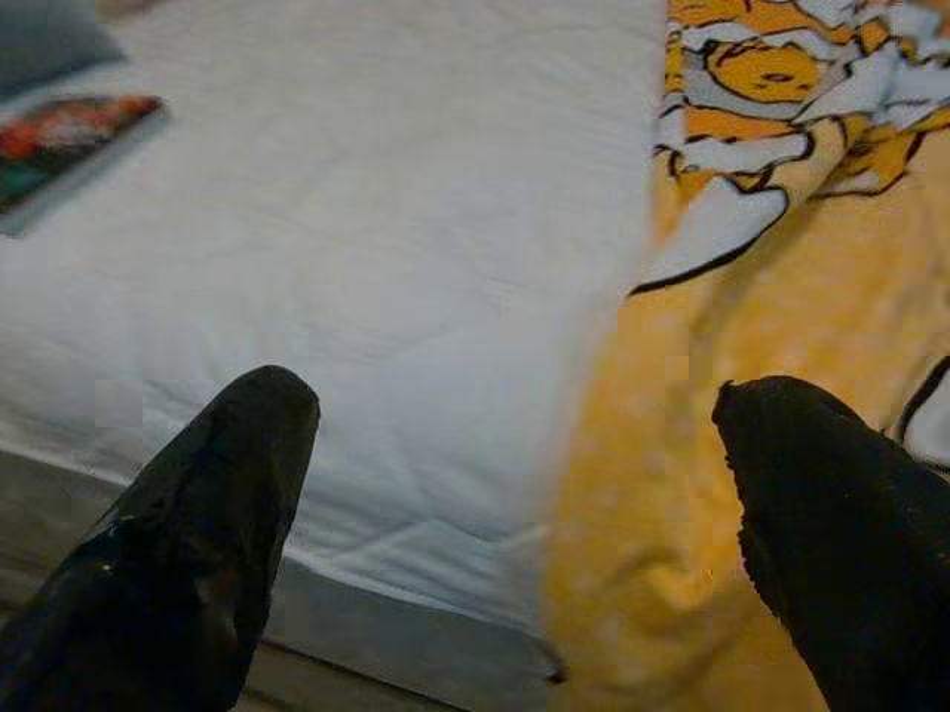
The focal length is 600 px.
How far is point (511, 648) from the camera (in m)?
0.358
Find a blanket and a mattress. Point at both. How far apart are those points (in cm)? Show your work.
Blanket: pixel (787, 297), depth ≈ 31.6 cm
Mattress: pixel (388, 223), depth ≈ 42.2 cm
Difference across the image ≈ 23.3 cm
Depth difference = 42.2 - 31.6 = 10.6 cm
Distance = √(difference across the image² + depth difference²) = √(23.3² + 10.6²) = 25.6 cm
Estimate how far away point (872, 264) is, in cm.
32.4
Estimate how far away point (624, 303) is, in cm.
30.6
